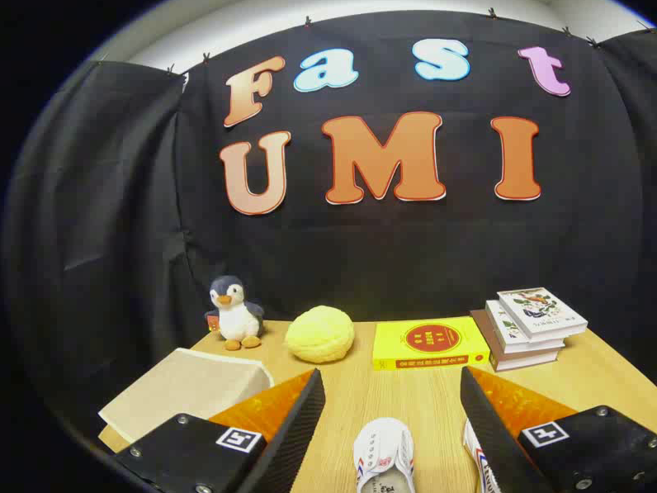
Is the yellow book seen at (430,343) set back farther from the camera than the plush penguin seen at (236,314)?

no

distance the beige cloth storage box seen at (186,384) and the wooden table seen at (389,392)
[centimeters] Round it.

39 centimetres

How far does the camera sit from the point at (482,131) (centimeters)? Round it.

67 centimetres

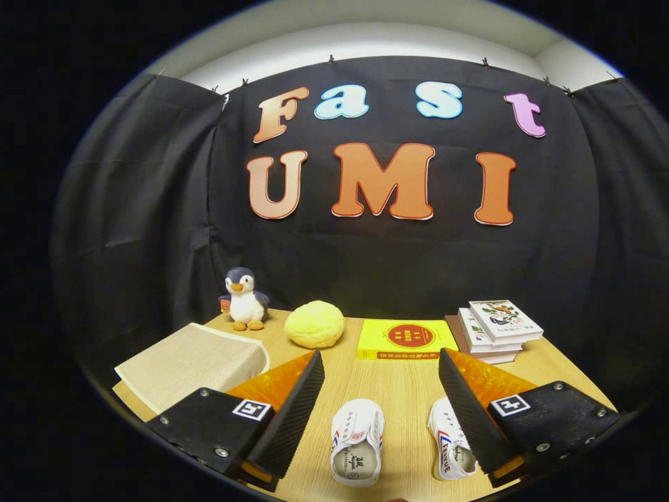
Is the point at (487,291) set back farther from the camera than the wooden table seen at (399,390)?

yes

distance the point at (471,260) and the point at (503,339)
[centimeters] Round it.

40 centimetres

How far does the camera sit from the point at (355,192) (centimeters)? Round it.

82 centimetres

